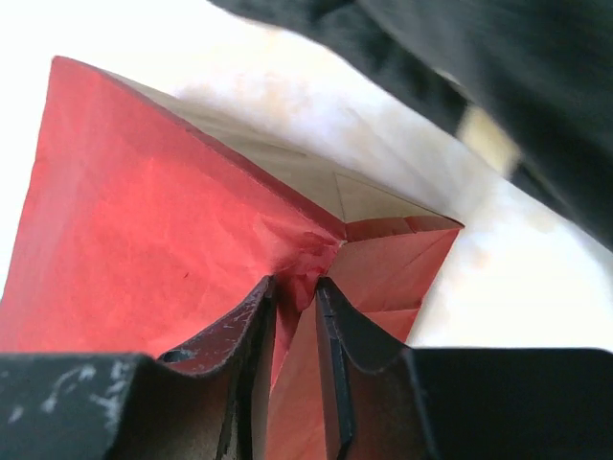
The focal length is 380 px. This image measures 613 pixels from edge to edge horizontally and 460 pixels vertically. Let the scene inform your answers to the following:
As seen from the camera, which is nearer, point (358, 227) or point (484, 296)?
point (358, 227)

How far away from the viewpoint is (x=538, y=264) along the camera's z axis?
19.1 centimetres

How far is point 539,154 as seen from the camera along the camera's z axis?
0.162 m

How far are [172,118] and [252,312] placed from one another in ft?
0.412

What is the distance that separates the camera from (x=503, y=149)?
0.588 ft

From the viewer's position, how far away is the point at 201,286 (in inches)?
6.68

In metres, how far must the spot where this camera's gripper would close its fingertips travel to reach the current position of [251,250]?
0.023

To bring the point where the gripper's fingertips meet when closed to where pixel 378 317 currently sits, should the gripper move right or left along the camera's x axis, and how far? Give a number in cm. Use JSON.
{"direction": "right", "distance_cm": 4.0}

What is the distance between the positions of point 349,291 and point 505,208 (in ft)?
0.358

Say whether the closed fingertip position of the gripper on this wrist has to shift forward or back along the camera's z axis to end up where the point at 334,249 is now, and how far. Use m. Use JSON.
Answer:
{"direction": "back", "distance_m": 0.022}

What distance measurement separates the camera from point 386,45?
218mm

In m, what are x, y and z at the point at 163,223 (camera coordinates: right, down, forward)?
(-0.071, -0.005, 0.186)

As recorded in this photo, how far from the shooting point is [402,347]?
8.2 cm

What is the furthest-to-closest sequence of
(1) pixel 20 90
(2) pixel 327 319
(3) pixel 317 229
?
(1) pixel 20 90 > (3) pixel 317 229 > (2) pixel 327 319

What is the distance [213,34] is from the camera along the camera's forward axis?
34.4 centimetres

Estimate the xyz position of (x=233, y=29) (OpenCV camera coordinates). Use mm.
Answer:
(-64, -179, 326)

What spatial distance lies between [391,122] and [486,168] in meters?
0.066

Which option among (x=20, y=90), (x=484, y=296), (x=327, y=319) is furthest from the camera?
(x=20, y=90)

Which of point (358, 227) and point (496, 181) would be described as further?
point (496, 181)

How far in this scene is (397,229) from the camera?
0.153m

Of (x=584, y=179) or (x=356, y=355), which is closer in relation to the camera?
(x=356, y=355)

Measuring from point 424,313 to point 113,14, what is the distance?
431 mm

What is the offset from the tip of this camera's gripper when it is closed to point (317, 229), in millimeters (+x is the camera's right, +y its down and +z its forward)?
(8, -21, -18)

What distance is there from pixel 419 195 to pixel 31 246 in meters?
0.288

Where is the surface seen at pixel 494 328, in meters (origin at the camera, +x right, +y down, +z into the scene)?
(0.104, 0.053, 0.206)

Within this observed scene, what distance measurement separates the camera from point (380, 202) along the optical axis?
0.175 meters
